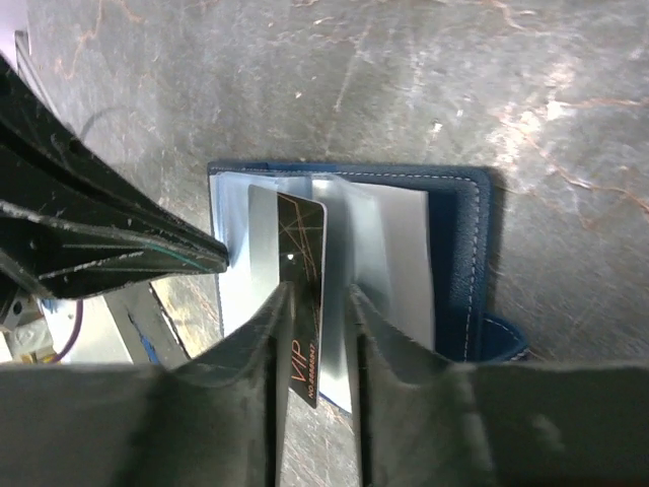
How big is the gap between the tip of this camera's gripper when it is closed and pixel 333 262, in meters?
0.01

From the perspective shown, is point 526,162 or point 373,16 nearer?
point 526,162

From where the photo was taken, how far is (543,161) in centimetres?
10.0

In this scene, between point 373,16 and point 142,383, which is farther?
point 373,16

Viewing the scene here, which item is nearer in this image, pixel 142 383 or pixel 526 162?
pixel 142 383

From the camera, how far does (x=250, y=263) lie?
0.19 meters

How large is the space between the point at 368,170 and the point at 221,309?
5.52 inches

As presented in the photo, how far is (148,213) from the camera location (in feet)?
0.57

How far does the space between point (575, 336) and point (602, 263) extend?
2.1 centimetres

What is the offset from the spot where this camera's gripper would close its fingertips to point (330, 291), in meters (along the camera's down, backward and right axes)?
(0.001, -0.009, 0.005)

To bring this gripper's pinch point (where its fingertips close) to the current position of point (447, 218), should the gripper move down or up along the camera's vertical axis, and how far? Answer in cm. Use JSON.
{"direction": "up", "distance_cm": 2.6}

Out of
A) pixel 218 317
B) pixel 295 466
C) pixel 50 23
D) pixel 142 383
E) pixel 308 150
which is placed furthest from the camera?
pixel 50 23

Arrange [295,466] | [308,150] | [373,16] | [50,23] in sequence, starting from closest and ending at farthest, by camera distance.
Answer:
[373,16]
[308,150]
[295,466]
[50,23]

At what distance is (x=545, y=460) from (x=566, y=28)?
0.323ft

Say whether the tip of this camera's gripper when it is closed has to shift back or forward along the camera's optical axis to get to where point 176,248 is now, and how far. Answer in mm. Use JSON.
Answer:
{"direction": "forward", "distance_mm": 30}

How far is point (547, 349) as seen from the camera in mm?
108

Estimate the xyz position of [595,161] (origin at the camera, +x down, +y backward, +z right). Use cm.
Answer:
(-1.9, -9.2, 6.4)

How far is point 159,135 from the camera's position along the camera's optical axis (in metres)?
0.27

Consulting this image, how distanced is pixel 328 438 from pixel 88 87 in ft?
1.21

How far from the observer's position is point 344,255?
14.8 cm

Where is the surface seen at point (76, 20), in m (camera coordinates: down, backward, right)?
(-0.201, -0.353, -0.221)

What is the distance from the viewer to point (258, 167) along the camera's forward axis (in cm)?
18.4

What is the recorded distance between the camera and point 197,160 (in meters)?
0.23

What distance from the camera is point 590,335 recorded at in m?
0.10

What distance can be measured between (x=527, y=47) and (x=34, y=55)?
0.61m

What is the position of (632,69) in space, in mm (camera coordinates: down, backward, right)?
(-38, -85, 66)

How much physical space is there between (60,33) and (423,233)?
17.94 inches
